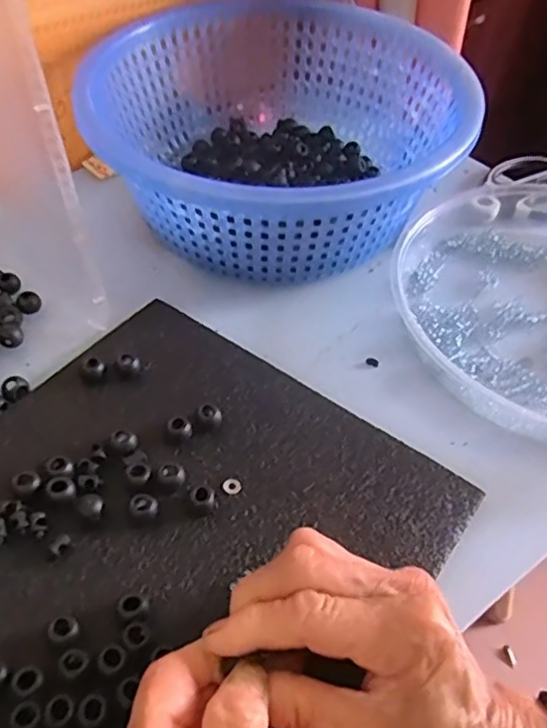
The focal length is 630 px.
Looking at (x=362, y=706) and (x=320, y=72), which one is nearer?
(x=362, y=706)

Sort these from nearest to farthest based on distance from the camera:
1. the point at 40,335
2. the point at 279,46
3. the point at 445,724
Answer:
the point at 445,724 → the point at 40,335 → the point at 279,46

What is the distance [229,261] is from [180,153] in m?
0.185

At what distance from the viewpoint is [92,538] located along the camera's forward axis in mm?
318

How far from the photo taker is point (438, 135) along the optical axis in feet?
1.618

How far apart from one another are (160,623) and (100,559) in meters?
0.047

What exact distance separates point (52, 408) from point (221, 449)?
10.2cm

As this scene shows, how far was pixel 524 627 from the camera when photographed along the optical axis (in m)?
1.006

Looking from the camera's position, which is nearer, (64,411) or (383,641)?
(383,641)

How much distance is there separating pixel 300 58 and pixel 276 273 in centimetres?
24.0

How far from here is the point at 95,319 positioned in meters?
0.417

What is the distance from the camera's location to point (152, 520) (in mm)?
326

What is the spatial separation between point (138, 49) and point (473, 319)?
334mm

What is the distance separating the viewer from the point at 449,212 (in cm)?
51.1

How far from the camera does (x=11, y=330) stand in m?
0.401

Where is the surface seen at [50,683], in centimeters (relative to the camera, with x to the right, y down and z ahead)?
(-9.4, 13.4, 26.1)

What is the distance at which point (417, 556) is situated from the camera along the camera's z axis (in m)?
0.321

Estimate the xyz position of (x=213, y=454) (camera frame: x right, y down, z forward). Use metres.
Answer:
(-0.034, 0.051, 0.357)

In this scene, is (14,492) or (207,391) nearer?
(14,492)

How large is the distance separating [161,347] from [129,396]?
0.152 ft

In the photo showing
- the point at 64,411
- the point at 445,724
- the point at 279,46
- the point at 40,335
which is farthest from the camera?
the point at 279,46

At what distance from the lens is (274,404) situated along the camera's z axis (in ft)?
1.251

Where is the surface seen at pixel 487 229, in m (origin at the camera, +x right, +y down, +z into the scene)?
(0.170, -0.107, 0.507)
